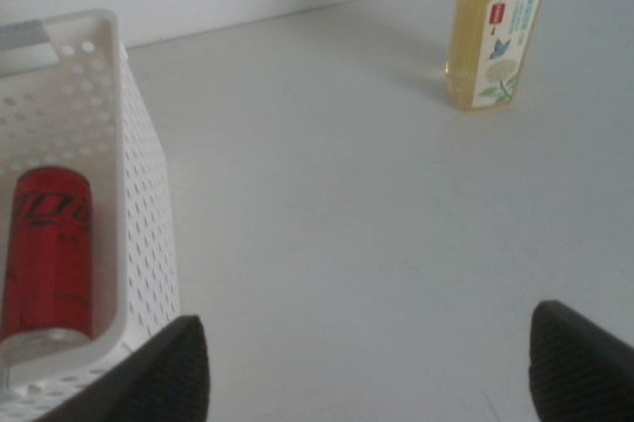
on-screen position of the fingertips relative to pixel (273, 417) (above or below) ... above
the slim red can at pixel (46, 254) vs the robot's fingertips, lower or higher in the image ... higher
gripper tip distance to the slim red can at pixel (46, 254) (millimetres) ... 317
